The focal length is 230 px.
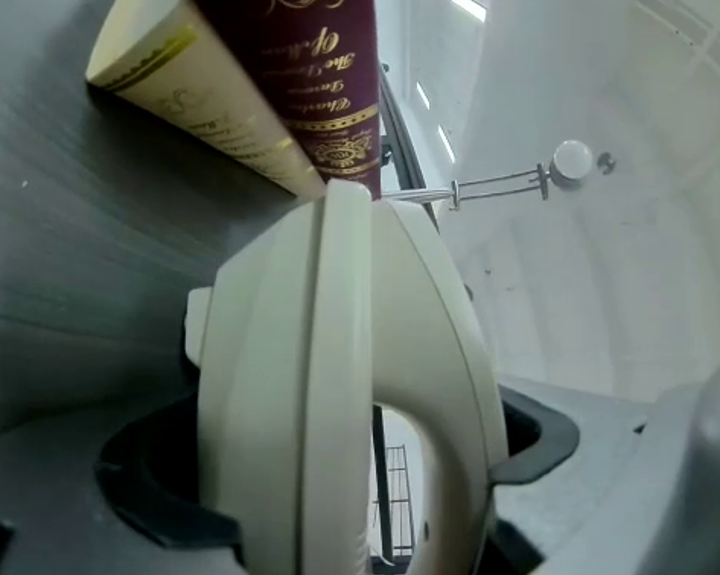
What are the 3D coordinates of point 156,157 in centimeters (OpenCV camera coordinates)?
(-8.8, -5.5, 6.9)

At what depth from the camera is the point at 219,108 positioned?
6.4cm

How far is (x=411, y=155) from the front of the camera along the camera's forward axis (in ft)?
2.312

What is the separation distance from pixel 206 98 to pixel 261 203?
0.381 ft

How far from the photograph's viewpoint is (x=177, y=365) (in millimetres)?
81

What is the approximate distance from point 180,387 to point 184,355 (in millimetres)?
20

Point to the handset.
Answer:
(329, 396)

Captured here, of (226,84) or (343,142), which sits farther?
(343,142)

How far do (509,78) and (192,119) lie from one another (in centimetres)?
294.7

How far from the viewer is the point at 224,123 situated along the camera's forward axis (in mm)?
74

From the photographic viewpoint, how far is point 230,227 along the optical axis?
129 millimetres

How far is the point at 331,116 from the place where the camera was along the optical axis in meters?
0.077

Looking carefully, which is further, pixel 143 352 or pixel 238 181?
pixel 238 181

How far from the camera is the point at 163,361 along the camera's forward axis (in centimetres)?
7.4

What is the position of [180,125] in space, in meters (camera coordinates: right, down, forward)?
(-0.078, -0.069, 0.069)

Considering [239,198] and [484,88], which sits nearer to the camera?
[239,198]

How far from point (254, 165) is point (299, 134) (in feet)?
0.157

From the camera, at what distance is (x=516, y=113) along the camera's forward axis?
192.5 cm
